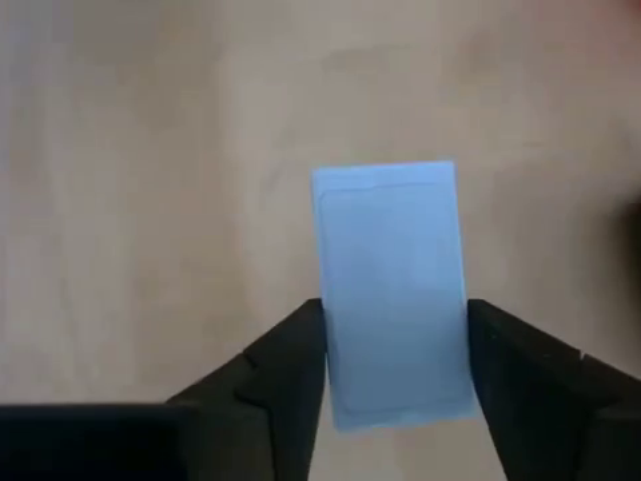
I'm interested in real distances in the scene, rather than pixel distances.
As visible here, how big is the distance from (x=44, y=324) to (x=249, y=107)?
0.361ft

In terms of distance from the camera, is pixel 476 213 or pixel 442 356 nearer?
pixel 442 356

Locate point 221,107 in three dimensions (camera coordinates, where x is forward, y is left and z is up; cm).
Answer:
(17.5, 3.9, 5.3)

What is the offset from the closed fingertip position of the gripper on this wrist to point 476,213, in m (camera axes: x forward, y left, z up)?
(0.066, -0.045, 0.030)

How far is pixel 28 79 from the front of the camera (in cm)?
17.4

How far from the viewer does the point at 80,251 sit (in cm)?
16.6

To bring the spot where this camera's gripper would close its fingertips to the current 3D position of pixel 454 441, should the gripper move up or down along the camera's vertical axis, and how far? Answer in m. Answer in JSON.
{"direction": "down", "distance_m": 0.058}

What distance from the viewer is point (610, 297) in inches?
6.73

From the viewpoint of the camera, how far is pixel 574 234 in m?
0.174

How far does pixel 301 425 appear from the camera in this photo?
78mm

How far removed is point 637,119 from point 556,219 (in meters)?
0.062

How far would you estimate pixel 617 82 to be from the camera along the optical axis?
0.602 ft

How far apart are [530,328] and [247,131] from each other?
0.426ft

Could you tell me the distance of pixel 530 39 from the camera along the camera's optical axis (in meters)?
0.184

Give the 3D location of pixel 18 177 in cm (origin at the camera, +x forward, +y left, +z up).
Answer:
(16.9, 11.2, 2.4)

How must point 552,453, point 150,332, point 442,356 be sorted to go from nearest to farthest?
point 552,453, point 442,356, point 150,332

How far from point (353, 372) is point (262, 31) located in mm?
145

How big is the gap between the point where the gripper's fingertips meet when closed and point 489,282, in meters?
0.080

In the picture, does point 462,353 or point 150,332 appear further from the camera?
point 150,332

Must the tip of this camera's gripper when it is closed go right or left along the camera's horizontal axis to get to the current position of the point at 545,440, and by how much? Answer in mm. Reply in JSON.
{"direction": "right", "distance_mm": 17}

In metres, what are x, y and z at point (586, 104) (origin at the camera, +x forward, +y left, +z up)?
(0.181, -0.118, 0.060)

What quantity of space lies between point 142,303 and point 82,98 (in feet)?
0.273

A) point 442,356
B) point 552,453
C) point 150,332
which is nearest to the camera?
point 552,453

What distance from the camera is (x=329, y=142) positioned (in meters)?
0.175

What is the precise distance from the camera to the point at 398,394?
99mm

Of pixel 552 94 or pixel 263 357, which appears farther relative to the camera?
pixel 552 94
